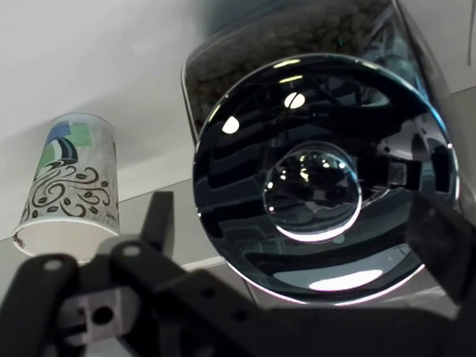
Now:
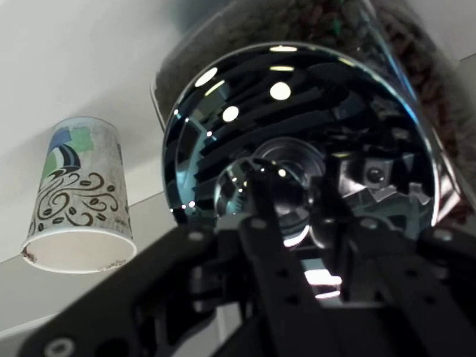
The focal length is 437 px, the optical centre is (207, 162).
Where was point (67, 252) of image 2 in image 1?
[54, 241]
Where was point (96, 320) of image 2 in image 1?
on the gripper
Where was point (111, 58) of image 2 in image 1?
[118, 61]
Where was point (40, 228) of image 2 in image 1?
[34, 215]
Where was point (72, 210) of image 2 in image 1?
[67, 201]
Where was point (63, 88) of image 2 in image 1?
[69, 84]
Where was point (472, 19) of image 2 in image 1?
[451, 63]
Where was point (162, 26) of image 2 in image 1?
[171, 38]
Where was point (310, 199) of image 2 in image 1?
moved
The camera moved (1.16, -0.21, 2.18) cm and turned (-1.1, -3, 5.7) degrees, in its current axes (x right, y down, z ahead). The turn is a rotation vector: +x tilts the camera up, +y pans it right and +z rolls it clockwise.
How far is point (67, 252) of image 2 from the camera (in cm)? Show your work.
Match in image 1: (54, 241)
Lens distortion: small
With the camera's turn undone = (54, 241) rotated by (1.1, 3, -5.7) degrees = (88, 245)
Shift in x = 88 - 67 = 21 px
Pixels from centre = 88 - 207 = -119 px
Depth = (focal length · move right - pixels from centre · move ahead) / shift = (437 · 1.16 - (-119) · 2.18) / 21 = (506.92 - (-259.42)) / 21 = 766.34 / 21 = 36.5 cm
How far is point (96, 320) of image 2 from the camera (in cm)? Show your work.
Match in image 1: it moves with the camera, so can't triangulate
Depth by eye ≈ 8.9 cm
